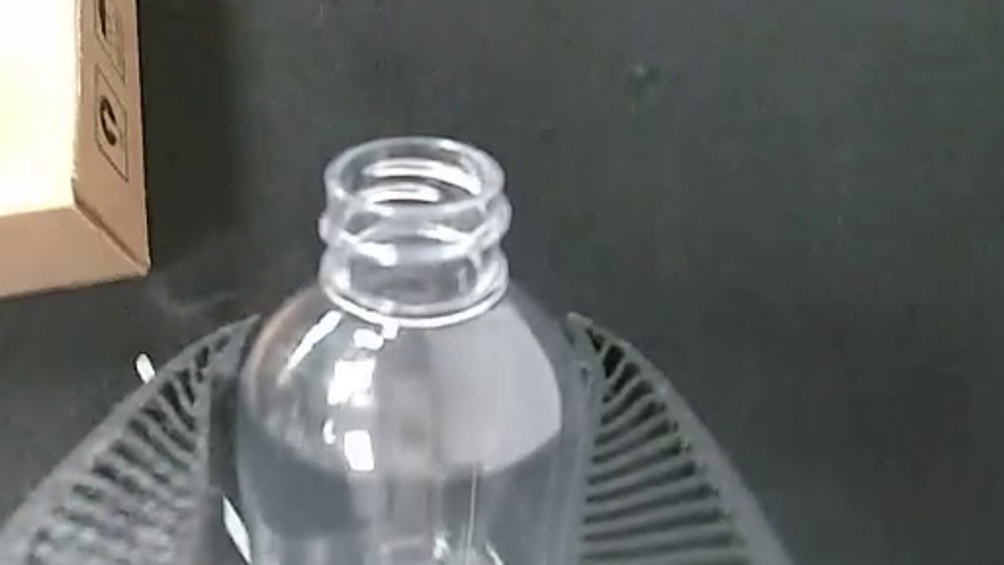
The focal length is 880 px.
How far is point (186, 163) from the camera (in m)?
0.26
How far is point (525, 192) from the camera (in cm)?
24.5
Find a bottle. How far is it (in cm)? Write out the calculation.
Location: (411, 411)
Edges: (237, 423), (580, 423)
Size in the image = 580 - 237 = 343 px
Physical size ≈ 4.2 cm
Distance = focal length × physical size / size in the image = 880 × 4.2 / 343 = 10.8 cm
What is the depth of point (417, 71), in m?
0.26
